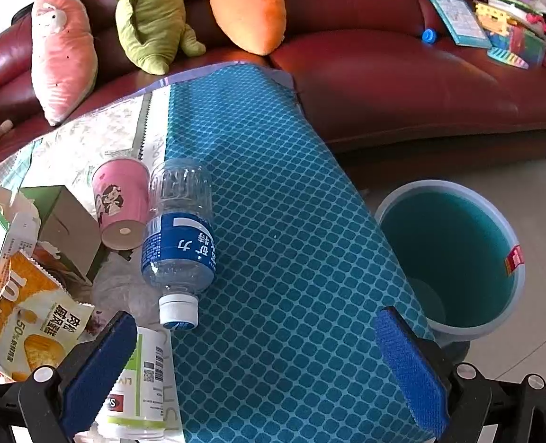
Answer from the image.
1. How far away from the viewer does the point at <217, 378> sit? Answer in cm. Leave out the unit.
20.0
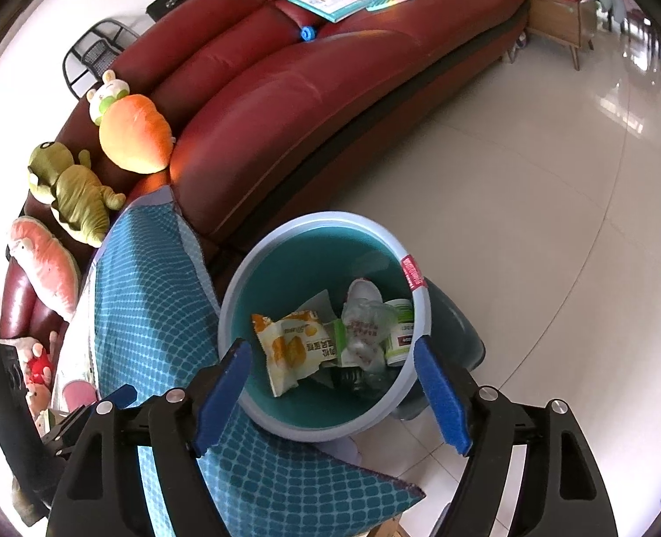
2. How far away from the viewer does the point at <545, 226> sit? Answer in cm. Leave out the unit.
55.3
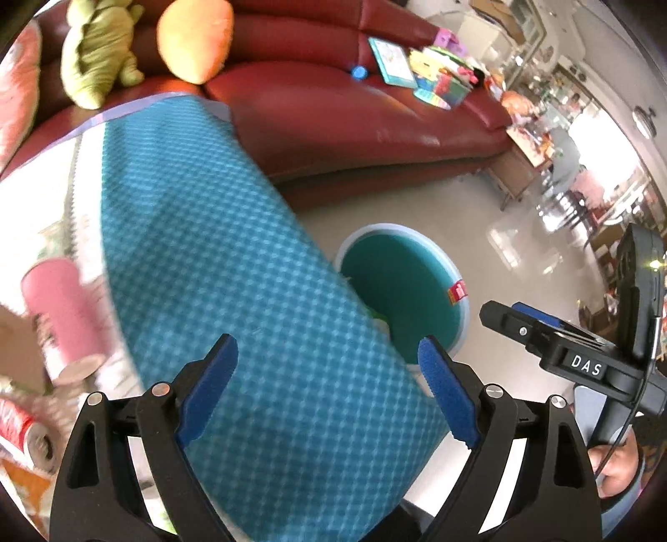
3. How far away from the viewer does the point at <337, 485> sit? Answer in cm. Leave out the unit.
15.6
